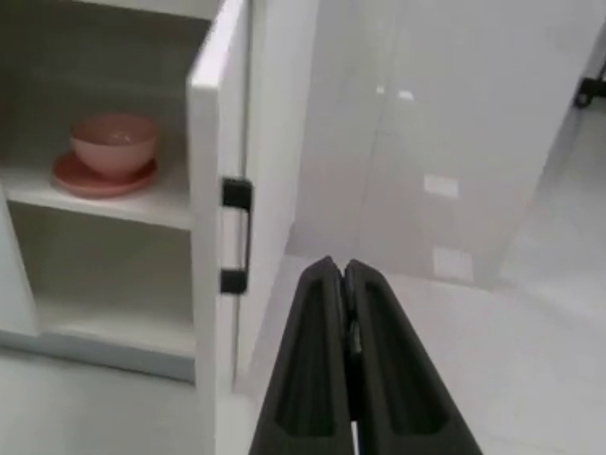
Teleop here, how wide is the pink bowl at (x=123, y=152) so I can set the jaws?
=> I'd estimate 12.4 centimetres.
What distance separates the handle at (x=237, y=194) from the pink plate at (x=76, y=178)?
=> 58.2 centimetres or so.
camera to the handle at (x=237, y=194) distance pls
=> Estimated at 36.6 centimetres.
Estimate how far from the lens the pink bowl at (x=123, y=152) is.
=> 81.4 centimetres or so.
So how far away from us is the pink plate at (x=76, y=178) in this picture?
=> I'd estimate 84.0 centimetres.
